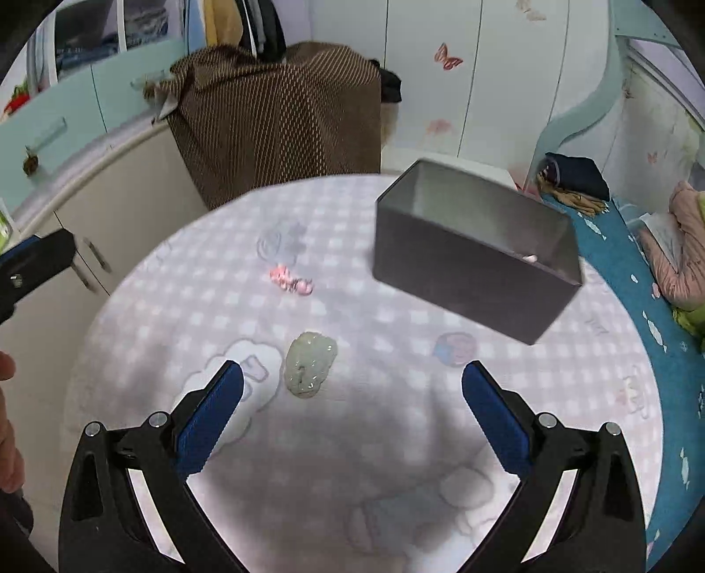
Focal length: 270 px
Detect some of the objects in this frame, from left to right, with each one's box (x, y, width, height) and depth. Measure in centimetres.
- brown striped cloth: [160, 42, 221, 167]; 55.8 cm
- pink beaded hair tie: [269, 265, 44, 31]; 21.4 cm
- gray open box: [373, 160, 210, 184]; 14.3 cm

